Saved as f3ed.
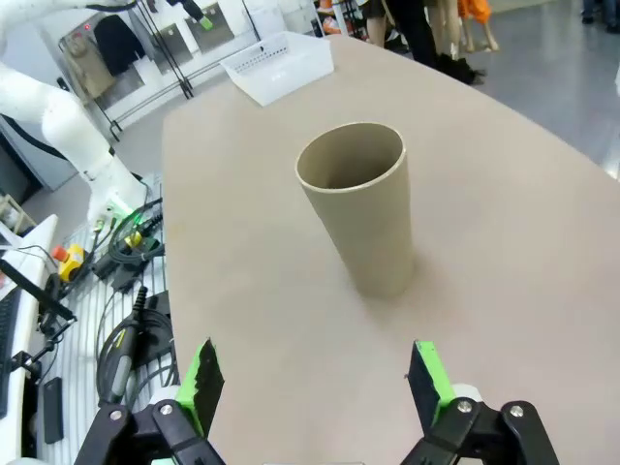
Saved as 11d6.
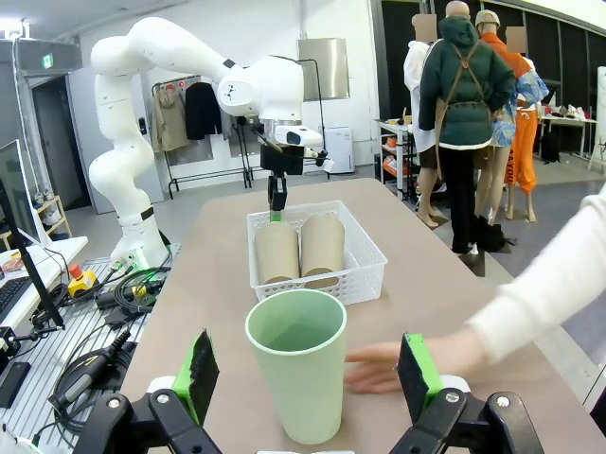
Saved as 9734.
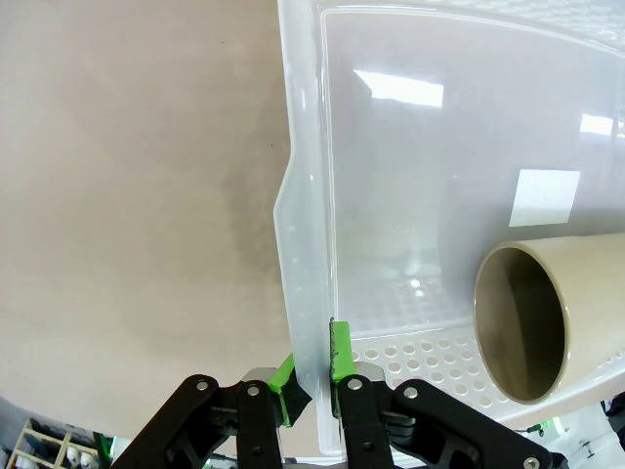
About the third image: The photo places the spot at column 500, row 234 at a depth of 18.6 cm.
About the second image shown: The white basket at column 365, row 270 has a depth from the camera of 50.9 cm.
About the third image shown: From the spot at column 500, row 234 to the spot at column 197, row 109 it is 17.6 cm.
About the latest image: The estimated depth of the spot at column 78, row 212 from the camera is 17.3 cm.
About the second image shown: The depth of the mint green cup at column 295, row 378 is 26.6 cm.
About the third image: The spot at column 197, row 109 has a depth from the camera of 15.0 cm.
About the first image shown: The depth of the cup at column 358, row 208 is 24.5 cm.
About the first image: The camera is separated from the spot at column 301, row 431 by 29.0 cm.
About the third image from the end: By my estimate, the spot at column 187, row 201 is 58.3 cm from the camera.
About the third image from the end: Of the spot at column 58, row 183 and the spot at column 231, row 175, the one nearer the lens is the spot at column 231, row 175.
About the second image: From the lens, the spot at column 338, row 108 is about 391.3 cm away.
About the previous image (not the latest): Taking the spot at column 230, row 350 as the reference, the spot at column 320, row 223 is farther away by 13.0 cm.
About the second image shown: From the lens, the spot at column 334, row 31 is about 350.2 cm away.
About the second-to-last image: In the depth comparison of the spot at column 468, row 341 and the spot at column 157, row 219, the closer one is the spot at column 468, row 341.
